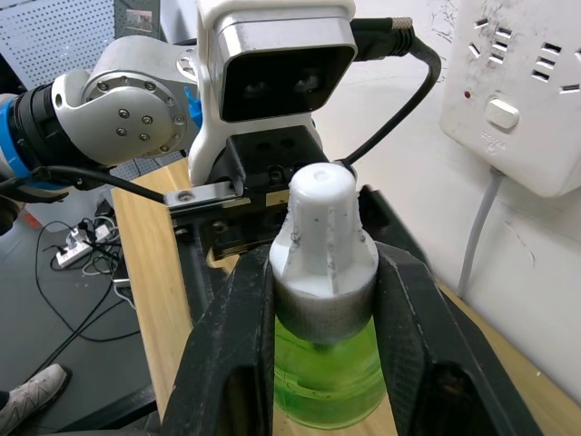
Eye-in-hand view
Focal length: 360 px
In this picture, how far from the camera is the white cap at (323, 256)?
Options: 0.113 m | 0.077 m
0.077 m
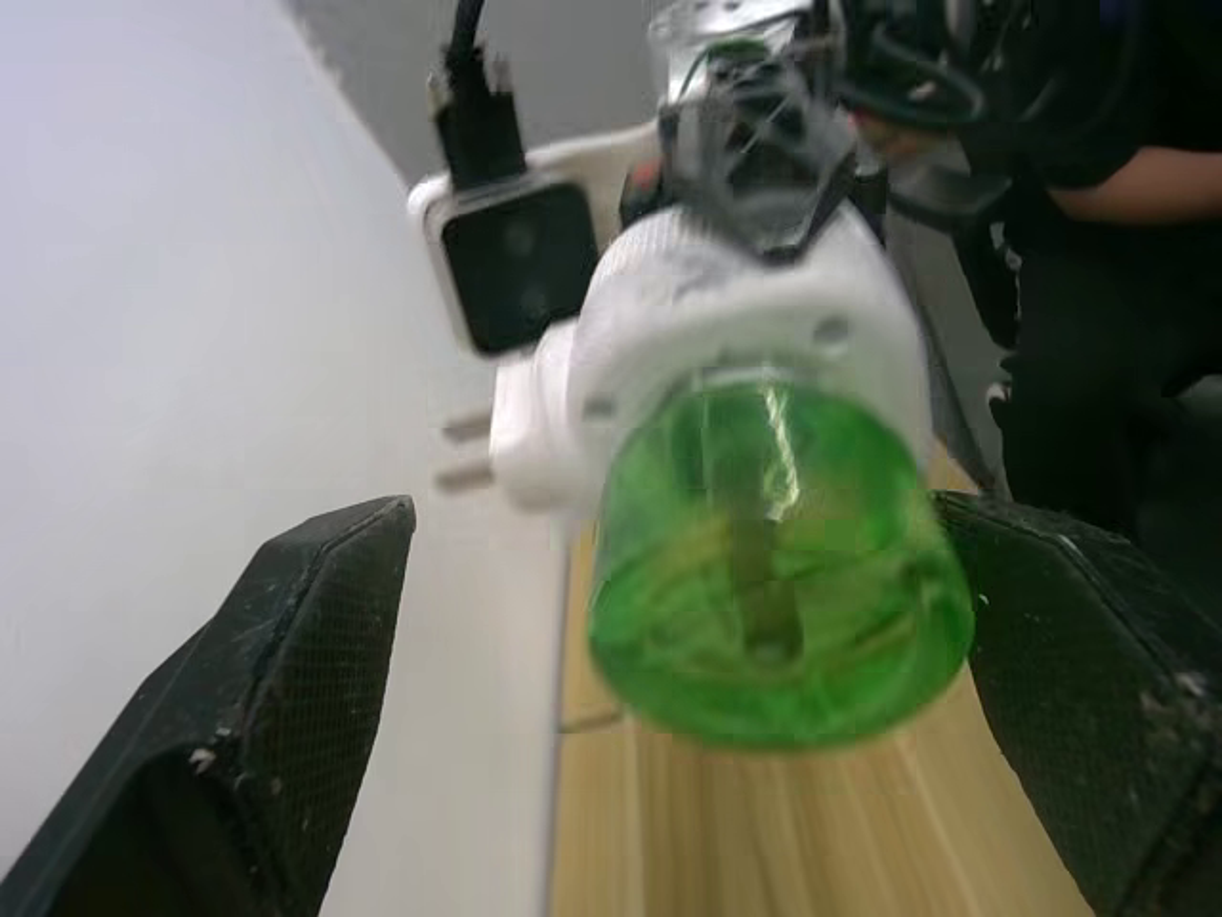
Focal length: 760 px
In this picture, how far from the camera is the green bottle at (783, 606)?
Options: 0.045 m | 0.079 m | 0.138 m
0.079 m
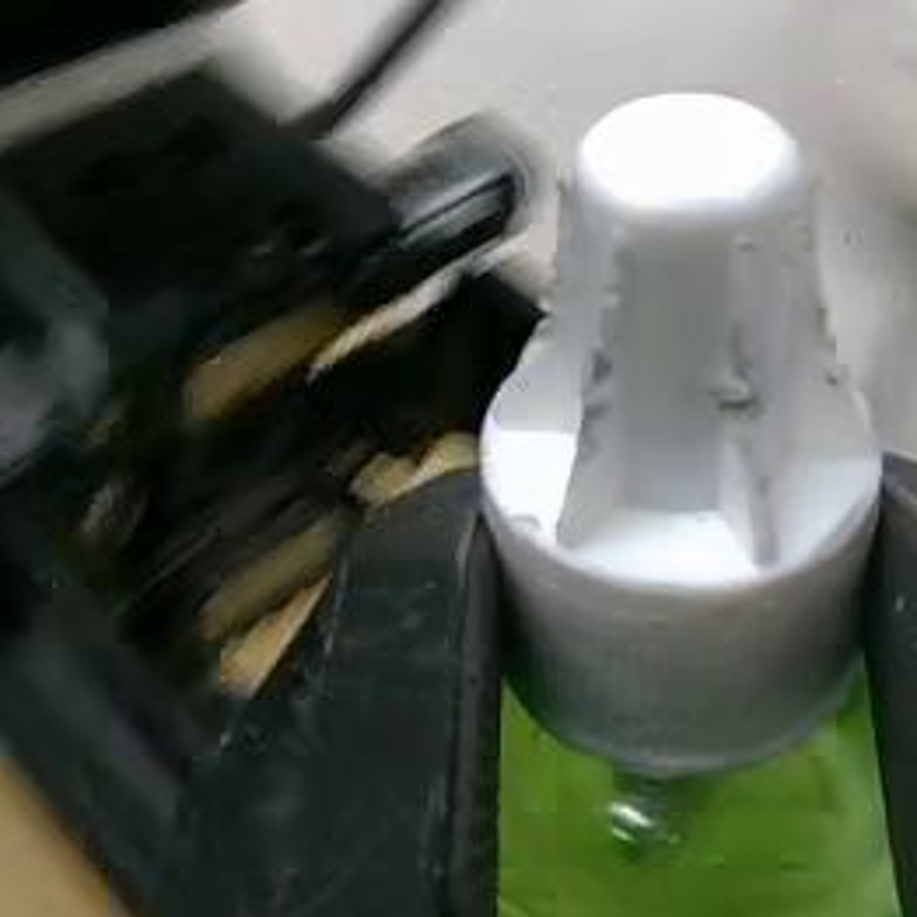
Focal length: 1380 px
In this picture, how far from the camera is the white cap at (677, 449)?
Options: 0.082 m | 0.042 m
0.082 m
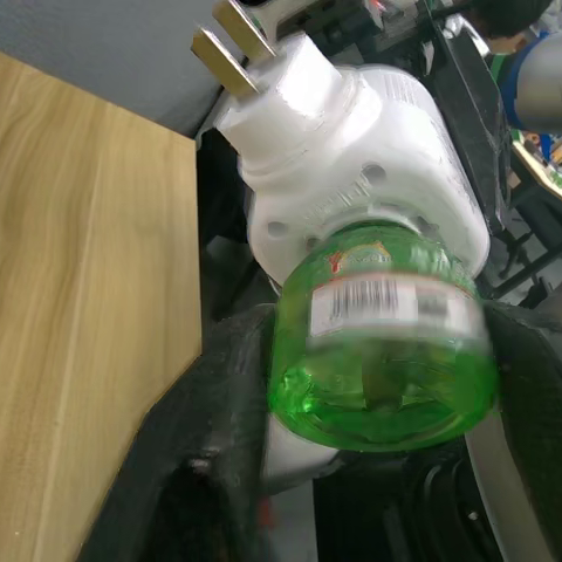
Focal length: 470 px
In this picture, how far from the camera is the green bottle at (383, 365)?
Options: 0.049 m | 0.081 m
0.081 m
